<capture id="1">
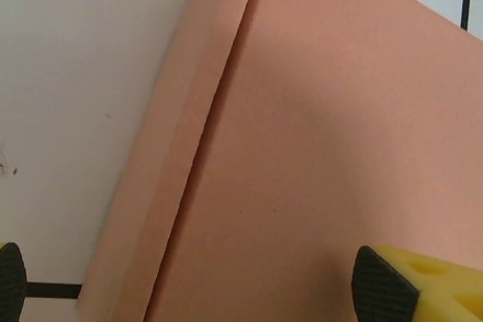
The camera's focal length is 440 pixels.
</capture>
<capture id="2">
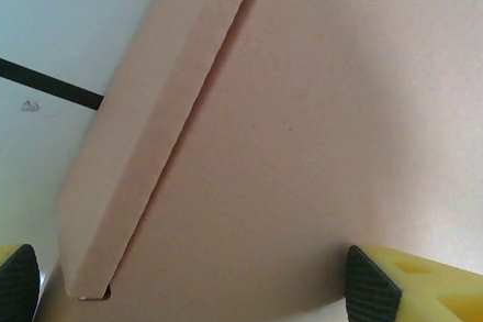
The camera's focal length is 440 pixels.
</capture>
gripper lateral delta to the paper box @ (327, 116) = 1.1 in right
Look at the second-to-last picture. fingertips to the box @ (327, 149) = 1.6 in
